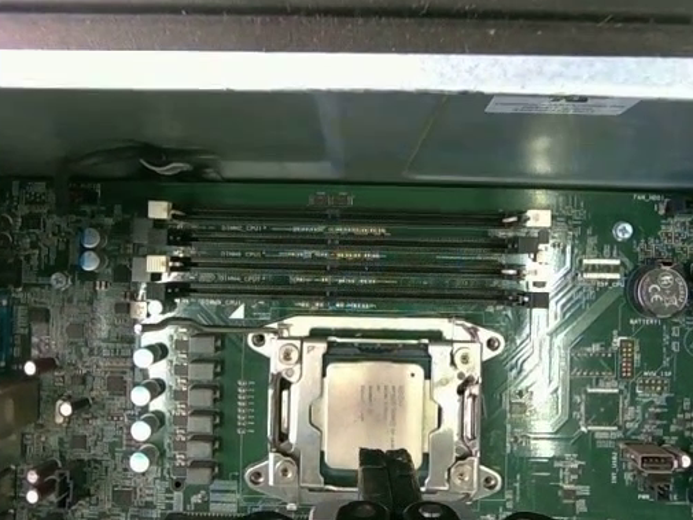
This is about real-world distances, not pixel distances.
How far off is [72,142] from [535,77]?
143 mm

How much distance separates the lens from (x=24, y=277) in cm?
22.2

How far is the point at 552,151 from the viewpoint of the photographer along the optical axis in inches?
6.28

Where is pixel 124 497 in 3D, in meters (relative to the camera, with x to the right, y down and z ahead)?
(-0.090, 0.096, 0.220)

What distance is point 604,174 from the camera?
7.50 inches

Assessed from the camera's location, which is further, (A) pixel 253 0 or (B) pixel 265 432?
(B) pixel 265 432

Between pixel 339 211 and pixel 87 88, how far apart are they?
0.491 feet

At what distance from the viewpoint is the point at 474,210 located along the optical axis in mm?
218

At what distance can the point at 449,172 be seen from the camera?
195 millimetres

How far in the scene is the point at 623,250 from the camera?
21.9cm

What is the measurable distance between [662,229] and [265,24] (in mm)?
204

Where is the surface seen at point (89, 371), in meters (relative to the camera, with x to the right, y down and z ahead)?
(-0.105, 0.045, 0.222)

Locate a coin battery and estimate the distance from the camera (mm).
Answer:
(662, 287), 212 mm

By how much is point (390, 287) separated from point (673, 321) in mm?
117

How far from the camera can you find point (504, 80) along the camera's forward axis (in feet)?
0.23

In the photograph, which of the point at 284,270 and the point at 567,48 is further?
the point at 284,270

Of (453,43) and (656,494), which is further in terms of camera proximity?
(656,494)

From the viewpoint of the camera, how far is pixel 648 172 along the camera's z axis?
0.18 meters
